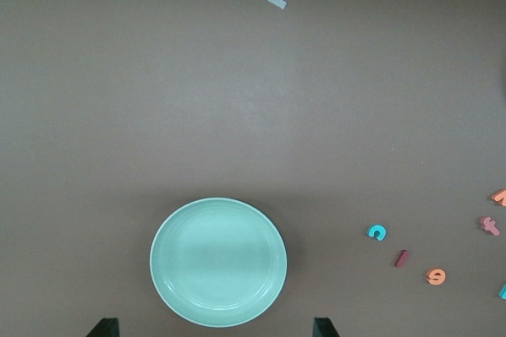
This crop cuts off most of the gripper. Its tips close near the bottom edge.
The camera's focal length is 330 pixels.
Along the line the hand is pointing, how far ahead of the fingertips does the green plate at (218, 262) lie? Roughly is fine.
About 33 cm, forward only.
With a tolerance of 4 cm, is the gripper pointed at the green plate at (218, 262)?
no
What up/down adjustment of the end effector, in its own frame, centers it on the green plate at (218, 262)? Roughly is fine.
It's 6 cm down in the gripper's frame.
